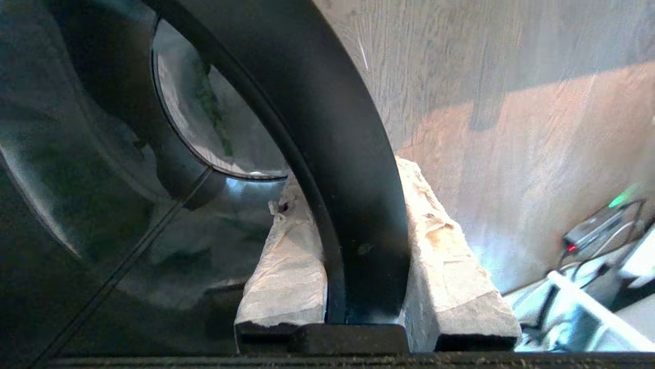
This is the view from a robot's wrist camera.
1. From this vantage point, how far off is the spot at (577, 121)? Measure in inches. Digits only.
34.2
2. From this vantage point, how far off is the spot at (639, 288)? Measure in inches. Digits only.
57.7
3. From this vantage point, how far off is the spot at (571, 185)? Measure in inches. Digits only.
39.0
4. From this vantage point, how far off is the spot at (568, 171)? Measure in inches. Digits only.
37.7
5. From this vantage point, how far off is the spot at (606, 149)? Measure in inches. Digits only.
37.8
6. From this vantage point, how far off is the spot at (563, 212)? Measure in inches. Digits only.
41.3
